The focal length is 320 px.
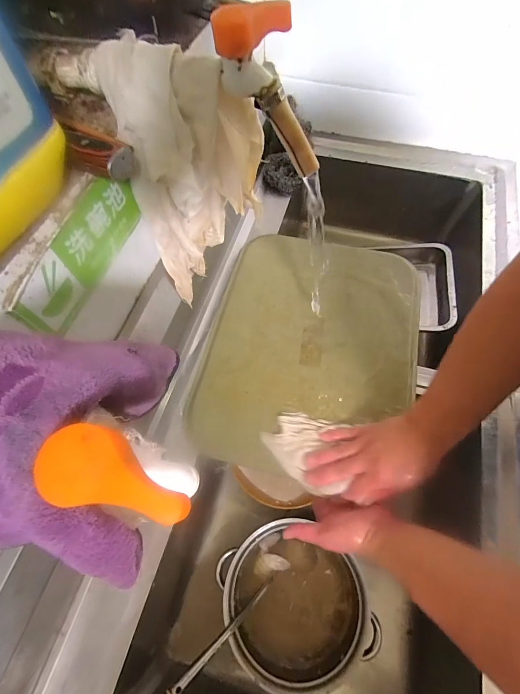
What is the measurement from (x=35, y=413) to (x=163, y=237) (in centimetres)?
32.4

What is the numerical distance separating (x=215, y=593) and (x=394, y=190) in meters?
1.001

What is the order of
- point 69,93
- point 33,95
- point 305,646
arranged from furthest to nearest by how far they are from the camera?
point 305,646, point 69,93, point 33,95

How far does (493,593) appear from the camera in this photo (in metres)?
0.274

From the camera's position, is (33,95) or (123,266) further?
(123,266)

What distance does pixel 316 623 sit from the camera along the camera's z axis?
52.5 centimetres

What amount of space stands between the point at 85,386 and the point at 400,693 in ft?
2.379

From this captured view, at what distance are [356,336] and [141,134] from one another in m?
0.413

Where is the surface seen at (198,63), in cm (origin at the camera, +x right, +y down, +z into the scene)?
(-5.1, -23.8, 27.7)

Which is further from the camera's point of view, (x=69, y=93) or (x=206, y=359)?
(x=206, y=359)

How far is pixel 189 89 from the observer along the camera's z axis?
28.5cm

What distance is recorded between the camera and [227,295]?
582mm

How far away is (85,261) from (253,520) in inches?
21.77

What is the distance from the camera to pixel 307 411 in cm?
49.2

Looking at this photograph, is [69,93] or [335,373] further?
[335,373]

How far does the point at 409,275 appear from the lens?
598mm

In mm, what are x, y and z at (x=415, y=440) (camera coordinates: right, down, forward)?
(193, 116, 396)

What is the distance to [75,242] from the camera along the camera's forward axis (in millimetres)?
314

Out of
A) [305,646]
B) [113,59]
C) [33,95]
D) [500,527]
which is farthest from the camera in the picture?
[305,646]

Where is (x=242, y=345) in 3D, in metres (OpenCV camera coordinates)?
(-0.028, -0.002, 0.537)

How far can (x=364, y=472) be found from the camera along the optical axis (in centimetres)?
41.9

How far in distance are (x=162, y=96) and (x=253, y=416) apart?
39.3 cm

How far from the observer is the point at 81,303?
338 mm
